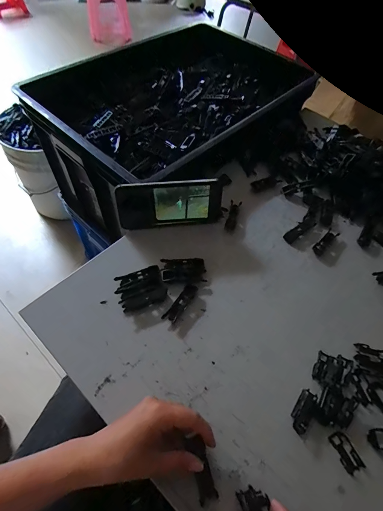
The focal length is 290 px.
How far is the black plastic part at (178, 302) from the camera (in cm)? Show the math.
Edge pixels: (195, 285), (168, 320)
Physical size ≈ 6.4 cm
Size in pixels = √((195 - 168)² + (320 - 285)²) = 44 px
Depth = focal length · physical size / size in pixels = 290 · 6.4 / 44 = 42.2 cm
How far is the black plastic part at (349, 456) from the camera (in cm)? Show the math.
Edge pixels: (334, 432), (357, 470)
Physical size ≈ 5.3 cm
Size in pixels = √((357 - 334)² + (470 - 432)²) = 44 px
Depth = focal length · physical size / size in pixels = 290 · 5.3 / 44 = 34.9 cm
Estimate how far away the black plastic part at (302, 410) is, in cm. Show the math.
Edge pixels: (312, 393), (295, 431)
Physical size ≈ 5.1 cm
Size in pixels = √((312 - 295)² + (431 - 393)²) = 42 px
Depth = focal length · physical size / size in pixels = 290 · 5.1 / 42 = 35.2 cm
